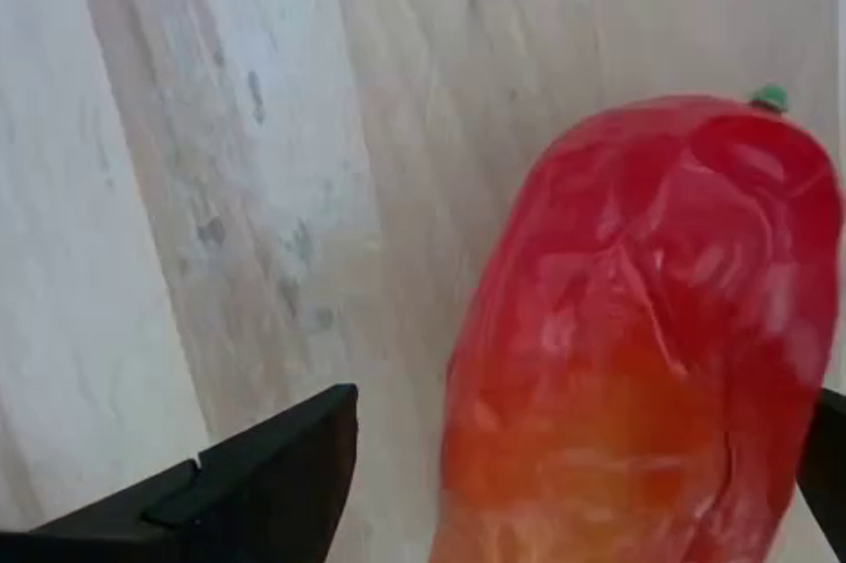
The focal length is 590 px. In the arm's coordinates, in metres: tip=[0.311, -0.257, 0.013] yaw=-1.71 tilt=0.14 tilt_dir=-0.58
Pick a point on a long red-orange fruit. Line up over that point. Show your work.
Long red-orange fruit: at (654, 348)
Going straight down, the gripper lands at: (565, 403)
Offset right in the image ≈ 0.009 m
Offset up in the image ≈ 0.018 m
Image right, in the arm's axes = (cos(yaw), sin(yaw)) = (cos(-1.71), sin(-1.71)) = (-0.139, -0.990)
Image up, in the arm's axes = (-sin(yaw), cos(yaw)) = (0.990, -0.139)
Move = offset right · image right + offset up · image up = 0.009 · (-0.139, -0.990) + 0.018 · (0.990, -0.139) = (0.017, -0.011) m
Target = tip + move = (0.311, -0.257) + (0.017, -0.011) = (0.328, -0.268) m
Distance to move = √(0.017² + (-0.011)²) = 0.02025 m
Lined up before the move (within 0.02 m)? 0.02025 ≥ 0.02, so no
